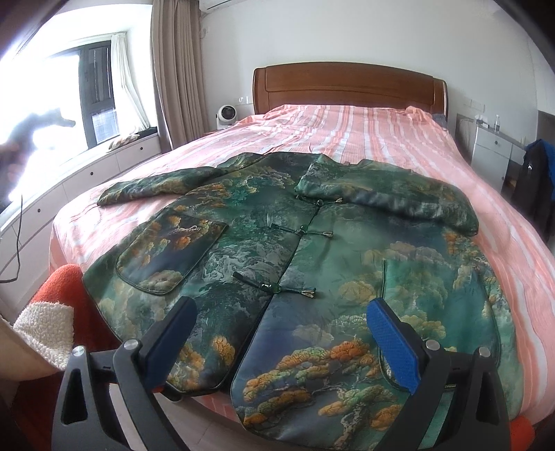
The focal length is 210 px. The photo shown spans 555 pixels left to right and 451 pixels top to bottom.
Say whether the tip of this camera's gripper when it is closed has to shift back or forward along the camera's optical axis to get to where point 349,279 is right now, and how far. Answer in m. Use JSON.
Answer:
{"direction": "forward", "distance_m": 0.059}

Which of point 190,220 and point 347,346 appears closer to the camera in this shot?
point 347,346

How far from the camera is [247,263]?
21.9cm

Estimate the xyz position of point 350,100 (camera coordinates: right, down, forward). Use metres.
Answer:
(0.634, -1.214, 1.502)

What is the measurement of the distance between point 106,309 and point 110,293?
0.02 m

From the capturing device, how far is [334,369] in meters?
0.13

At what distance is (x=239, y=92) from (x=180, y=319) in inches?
103.78

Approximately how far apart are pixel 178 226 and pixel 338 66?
2.02 metres

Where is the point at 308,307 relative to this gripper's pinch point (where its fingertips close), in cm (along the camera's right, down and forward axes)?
(2.4, 2.2, 4.1)

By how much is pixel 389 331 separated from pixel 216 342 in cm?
12.8

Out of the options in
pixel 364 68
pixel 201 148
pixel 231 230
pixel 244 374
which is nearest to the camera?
pixel 244 374

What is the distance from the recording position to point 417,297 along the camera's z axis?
158 mm

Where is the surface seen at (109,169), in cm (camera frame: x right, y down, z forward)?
(-166.8, -67.5, 151.2)

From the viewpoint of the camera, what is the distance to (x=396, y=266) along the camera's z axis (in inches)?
7.50

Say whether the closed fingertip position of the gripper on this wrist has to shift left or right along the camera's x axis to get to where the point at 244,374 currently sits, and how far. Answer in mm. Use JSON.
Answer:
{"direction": "left", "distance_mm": 26}

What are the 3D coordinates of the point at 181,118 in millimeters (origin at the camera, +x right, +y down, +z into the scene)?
(-1157, -1411, 2030)

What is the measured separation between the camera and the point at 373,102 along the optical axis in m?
1.43

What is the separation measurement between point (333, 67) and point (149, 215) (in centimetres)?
197.7

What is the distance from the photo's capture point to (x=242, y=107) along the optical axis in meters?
2.12

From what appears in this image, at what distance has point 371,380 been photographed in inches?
4.54

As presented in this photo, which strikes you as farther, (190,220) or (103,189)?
(103,189)

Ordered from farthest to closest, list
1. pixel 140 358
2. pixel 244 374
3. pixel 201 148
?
pixel 201 148 → pixel 244 374 → pixel 140 358

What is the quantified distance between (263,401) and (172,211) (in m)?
0.31

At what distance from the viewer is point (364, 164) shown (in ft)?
1.59

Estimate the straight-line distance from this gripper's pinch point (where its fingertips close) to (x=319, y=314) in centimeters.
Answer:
5.4

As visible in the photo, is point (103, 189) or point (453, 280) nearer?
point (453, 280)

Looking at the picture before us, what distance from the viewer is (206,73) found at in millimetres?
1995
